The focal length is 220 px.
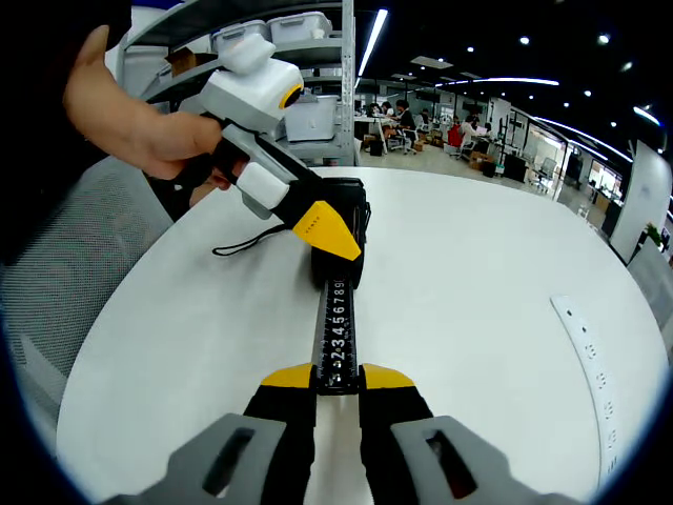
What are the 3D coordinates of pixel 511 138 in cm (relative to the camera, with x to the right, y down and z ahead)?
(396.1, -284.9, 343.8)

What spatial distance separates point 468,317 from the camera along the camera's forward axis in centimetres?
17.4

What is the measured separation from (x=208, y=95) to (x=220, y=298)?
17.6 cm

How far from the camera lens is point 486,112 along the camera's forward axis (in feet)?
13.144

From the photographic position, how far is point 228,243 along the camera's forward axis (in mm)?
263

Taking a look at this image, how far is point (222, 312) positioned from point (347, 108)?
95.1cm

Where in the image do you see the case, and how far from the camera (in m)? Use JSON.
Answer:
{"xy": [334, 269], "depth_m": 0.183}

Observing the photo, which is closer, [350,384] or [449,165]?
[350,384]

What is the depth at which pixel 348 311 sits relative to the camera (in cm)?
14.9

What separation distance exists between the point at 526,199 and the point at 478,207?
0.293 m

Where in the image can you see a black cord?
(252, 242)

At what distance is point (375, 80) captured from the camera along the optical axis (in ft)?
14.855

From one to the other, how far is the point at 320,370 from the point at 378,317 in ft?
0.262

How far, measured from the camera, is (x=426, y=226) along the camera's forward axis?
29.7 centimetres

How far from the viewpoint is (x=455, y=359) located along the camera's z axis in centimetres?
14.3

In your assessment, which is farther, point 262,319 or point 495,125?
point 495,125

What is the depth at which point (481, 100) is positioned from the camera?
3960 mm

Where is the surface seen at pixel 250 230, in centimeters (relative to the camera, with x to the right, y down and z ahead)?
(-12.4, -4.1, 28.5)

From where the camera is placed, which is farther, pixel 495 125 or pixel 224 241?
pixel 495 125
